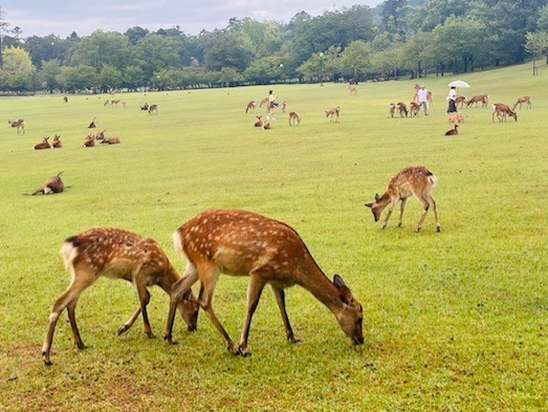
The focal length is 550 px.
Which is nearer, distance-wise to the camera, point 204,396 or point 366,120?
point 204,396

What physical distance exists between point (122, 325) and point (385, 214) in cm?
659

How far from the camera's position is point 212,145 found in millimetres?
25554

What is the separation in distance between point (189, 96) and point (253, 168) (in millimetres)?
56814

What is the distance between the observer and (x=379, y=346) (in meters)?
5.74

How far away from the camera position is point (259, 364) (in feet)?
18.1

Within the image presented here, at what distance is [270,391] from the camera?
5.00 metres

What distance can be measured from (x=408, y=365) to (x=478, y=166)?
38.7 feet

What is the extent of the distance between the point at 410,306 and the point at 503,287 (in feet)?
4.42

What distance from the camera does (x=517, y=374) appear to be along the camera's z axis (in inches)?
198

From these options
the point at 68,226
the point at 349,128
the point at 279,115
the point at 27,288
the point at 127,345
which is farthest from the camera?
the point at 279,115

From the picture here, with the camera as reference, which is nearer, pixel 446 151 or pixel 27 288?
pixel 27 288

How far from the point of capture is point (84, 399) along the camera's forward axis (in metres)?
4.98

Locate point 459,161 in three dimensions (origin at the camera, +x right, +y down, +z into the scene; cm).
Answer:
(564, -134, 1689)

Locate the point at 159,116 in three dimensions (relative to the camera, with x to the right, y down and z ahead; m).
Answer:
(-9.31, -7.26, 45.04)

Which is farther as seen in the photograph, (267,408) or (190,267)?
(190,267)

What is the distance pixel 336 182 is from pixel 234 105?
135 feet

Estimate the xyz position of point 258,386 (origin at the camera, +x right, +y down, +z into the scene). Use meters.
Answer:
(-0.14, 1.65, 5.09)

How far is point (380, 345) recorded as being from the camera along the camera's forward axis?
577cm

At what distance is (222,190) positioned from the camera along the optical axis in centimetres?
1467

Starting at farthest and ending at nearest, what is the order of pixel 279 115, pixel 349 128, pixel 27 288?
pixel 279 115 > pixel 349 128 > pixel 27 288

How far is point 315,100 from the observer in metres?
57.4

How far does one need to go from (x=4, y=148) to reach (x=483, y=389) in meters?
29.5
